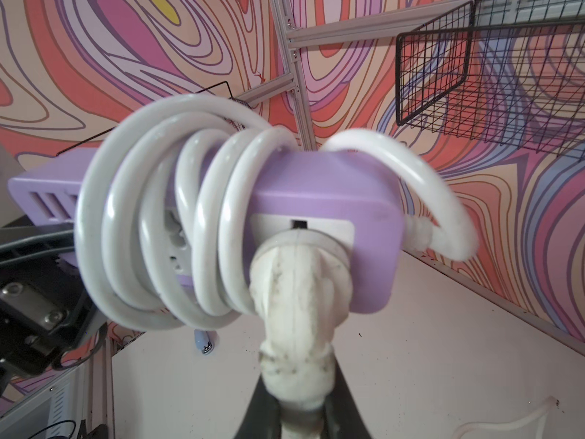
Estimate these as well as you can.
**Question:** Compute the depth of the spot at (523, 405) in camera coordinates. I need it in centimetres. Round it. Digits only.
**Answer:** 36

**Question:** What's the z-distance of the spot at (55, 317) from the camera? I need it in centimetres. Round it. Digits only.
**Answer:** 14

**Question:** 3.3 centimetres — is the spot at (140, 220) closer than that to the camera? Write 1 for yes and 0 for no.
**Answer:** 0

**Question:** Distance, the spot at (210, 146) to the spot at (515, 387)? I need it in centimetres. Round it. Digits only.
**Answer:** 55

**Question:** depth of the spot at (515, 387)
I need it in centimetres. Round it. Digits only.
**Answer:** 38

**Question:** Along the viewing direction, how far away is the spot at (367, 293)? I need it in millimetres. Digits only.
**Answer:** 86

